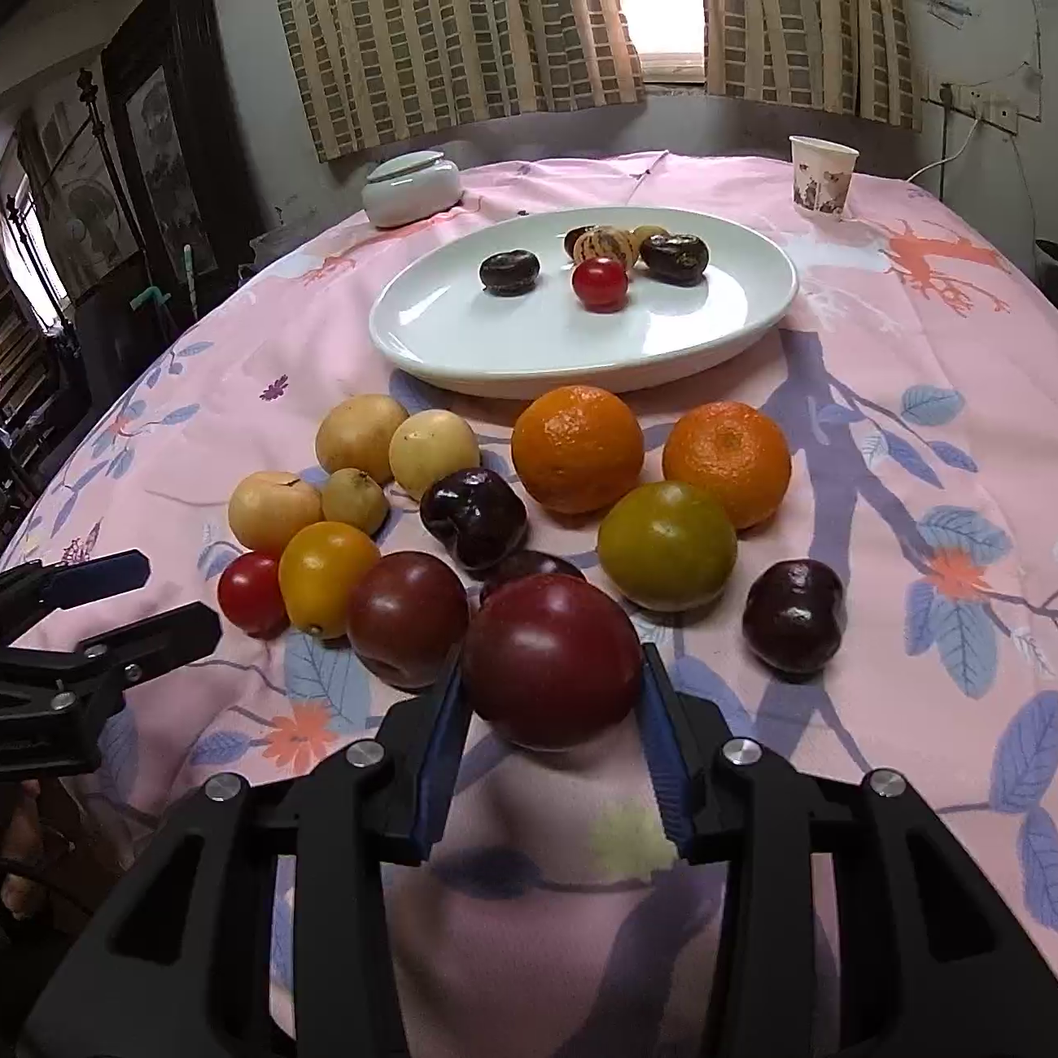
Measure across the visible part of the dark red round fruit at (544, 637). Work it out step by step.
Physical span ≈ 3.9 cm
Edges: (527, 577), (575, 745)
Span in pixels = sqrt((575 - 527)^2 + (745 - 577)^2) = 175 px
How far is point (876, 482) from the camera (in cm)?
16.8
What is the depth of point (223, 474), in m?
0.245
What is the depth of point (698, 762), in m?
0.075
